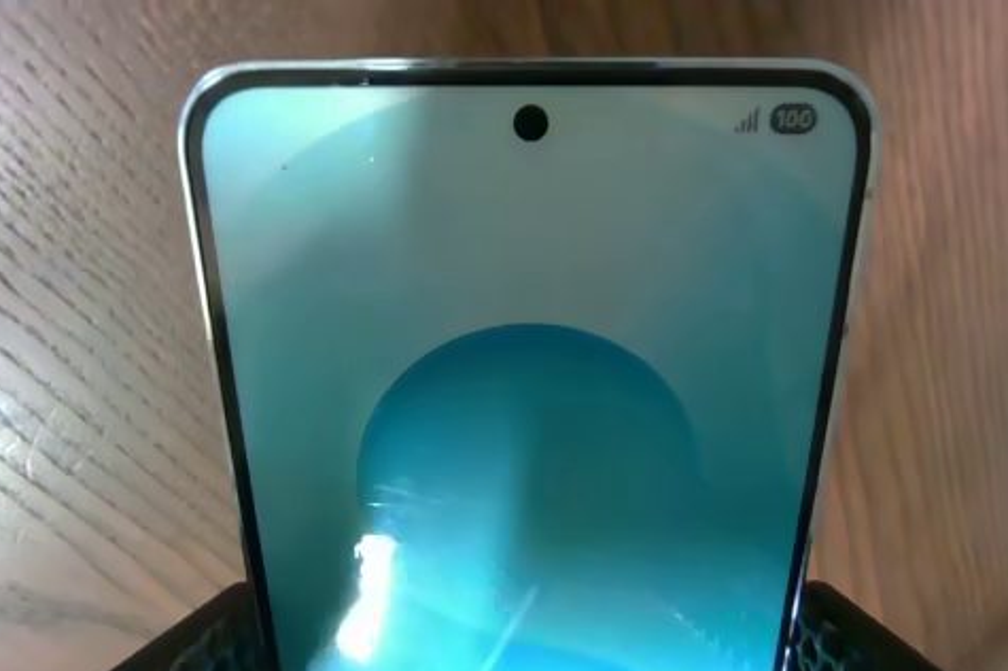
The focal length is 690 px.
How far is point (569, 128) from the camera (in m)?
0.07
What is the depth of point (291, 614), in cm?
8.7
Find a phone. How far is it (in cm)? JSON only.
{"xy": [525, 247], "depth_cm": 7.2}
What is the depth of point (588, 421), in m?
0.08
